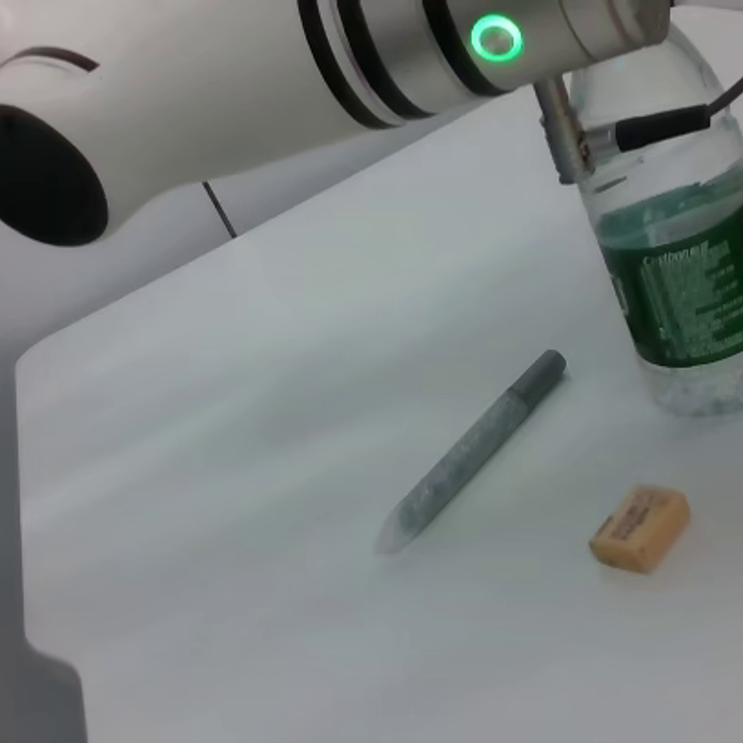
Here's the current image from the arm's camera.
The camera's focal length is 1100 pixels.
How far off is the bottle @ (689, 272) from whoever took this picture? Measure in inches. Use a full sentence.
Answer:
The z-distance from the camera to the bottle @ (689, 272) is 15.8in.
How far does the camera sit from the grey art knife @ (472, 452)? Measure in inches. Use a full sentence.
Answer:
The range from the camera to the grey art knife @ (472, 452) is 18.6in.
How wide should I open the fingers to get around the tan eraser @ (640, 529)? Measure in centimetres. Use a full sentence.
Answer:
The true width of the tan eraser @ (640, 529) is 2.4cm.
